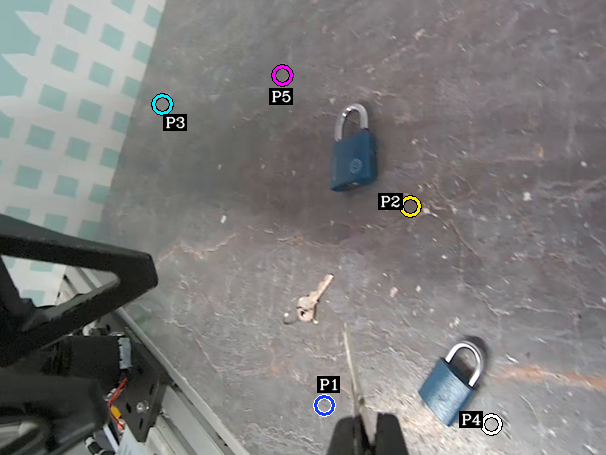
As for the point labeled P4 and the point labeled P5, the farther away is the point labeled P5.
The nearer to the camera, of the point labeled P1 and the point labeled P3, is the point labeled P1.
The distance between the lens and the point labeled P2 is 26.7 cm.
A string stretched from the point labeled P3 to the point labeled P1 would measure 47.1 cm.
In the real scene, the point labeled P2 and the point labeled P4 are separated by 13.0 cm, point to point.
